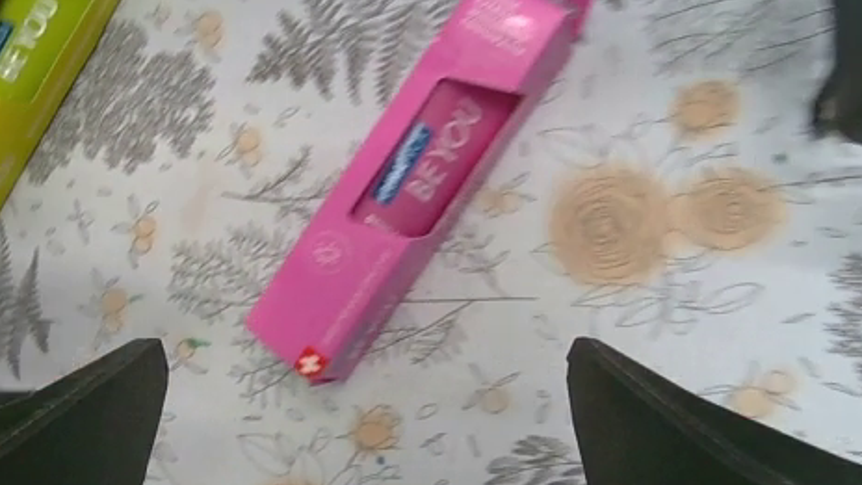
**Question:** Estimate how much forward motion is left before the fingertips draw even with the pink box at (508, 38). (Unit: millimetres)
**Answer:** It's 144mm.

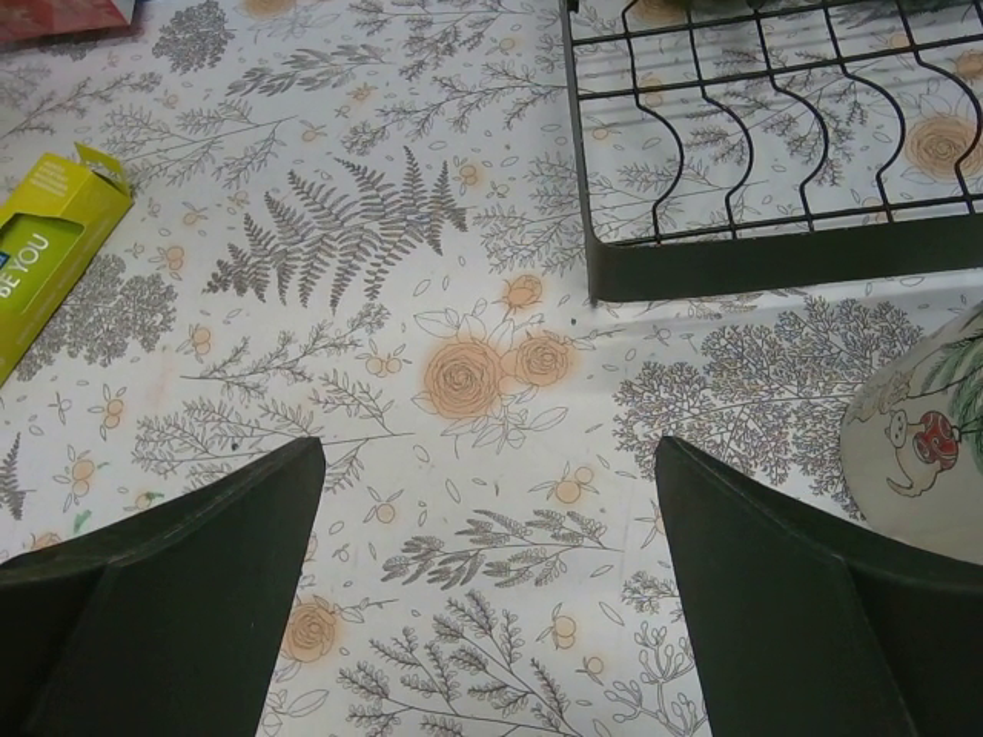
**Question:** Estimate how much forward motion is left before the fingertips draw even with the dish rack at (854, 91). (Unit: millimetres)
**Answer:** It's 250mm.

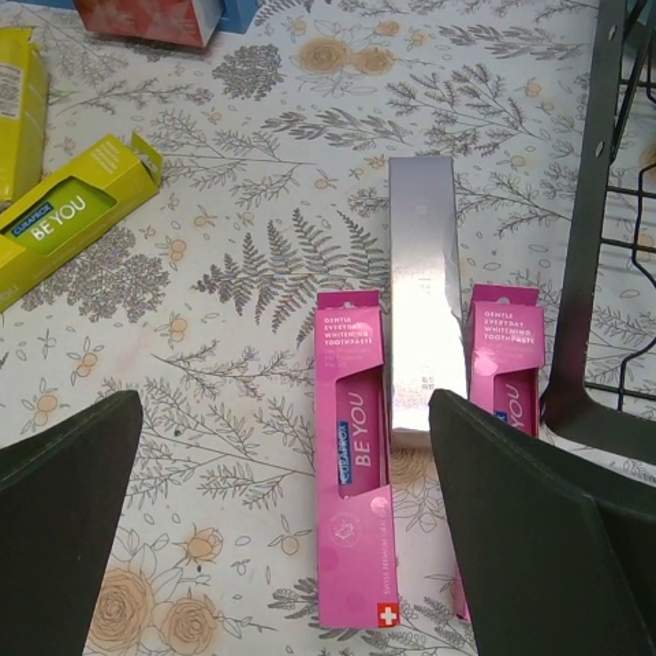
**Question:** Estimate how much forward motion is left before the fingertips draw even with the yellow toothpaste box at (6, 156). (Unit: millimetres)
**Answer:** It's 251mm.

